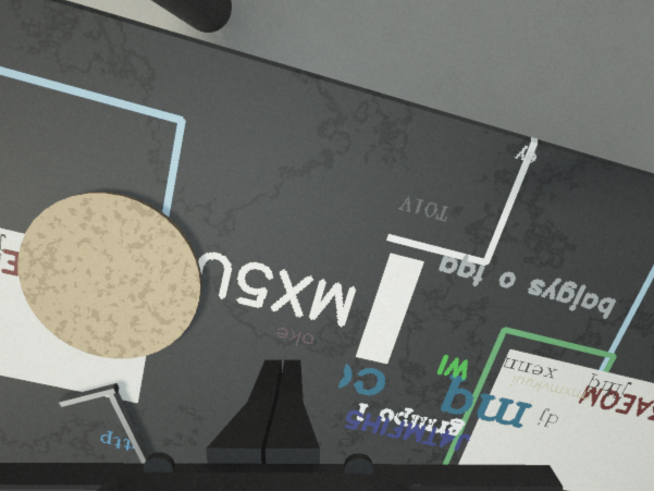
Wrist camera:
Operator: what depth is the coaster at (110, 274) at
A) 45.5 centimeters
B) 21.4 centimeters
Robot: B
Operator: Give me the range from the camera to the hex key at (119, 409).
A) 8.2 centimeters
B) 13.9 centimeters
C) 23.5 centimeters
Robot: C
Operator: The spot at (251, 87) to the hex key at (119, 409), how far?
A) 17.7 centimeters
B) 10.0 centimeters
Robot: A
